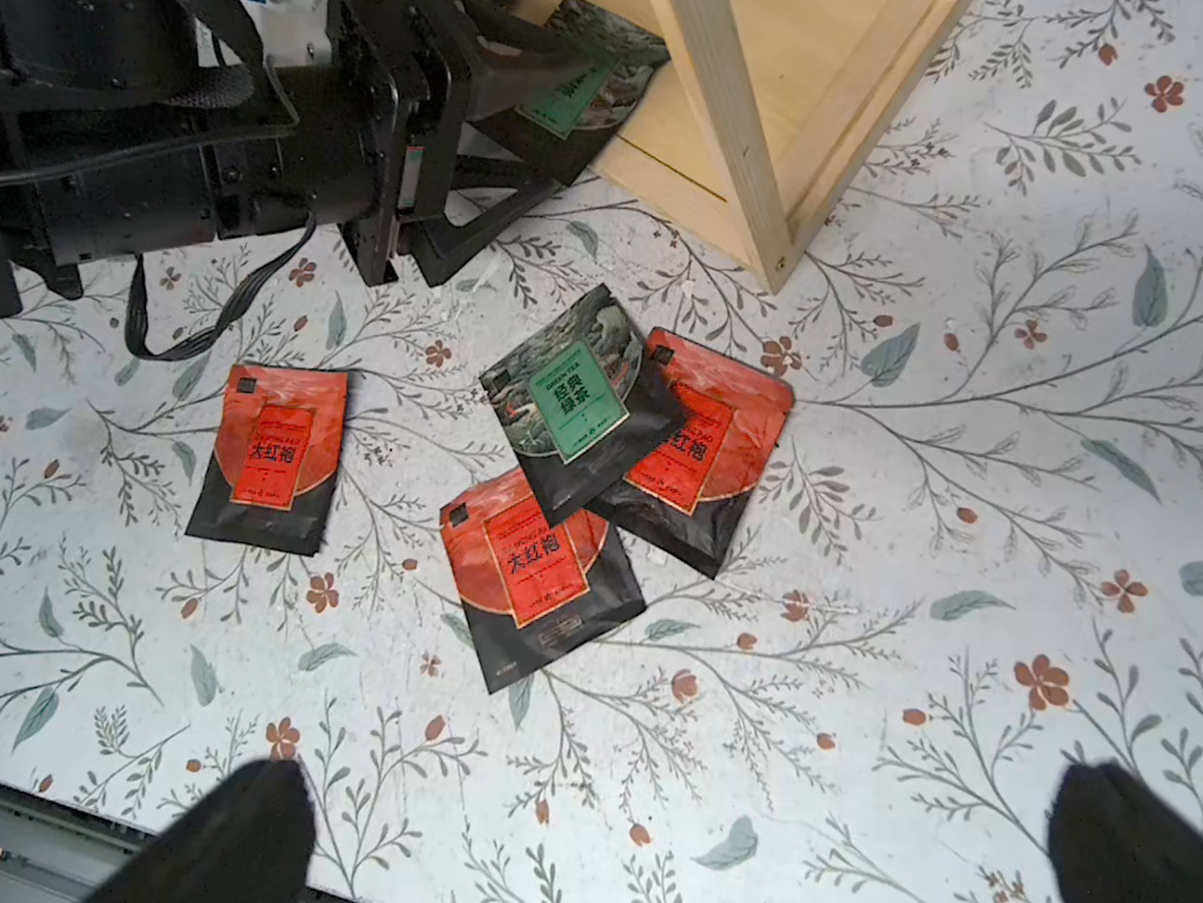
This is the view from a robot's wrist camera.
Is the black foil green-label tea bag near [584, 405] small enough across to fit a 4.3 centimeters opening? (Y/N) N
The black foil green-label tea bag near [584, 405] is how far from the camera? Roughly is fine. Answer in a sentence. The camera is separated from the black foil green-label tea bag near [584, 405] by 39 centimeters.
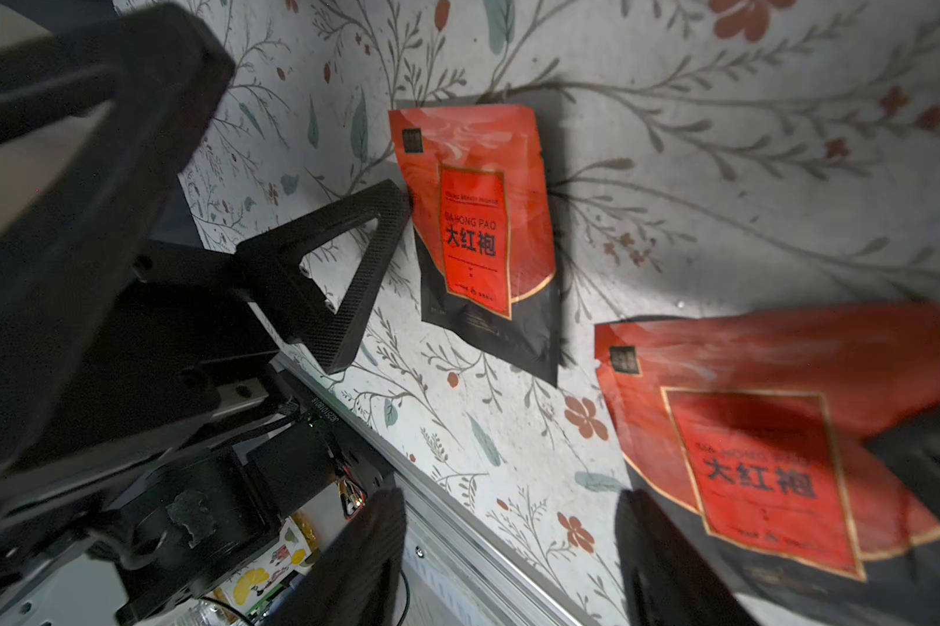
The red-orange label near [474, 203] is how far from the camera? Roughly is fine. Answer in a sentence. The camera is separated from the red-orange label near [474, 203] by 14 centimeters.
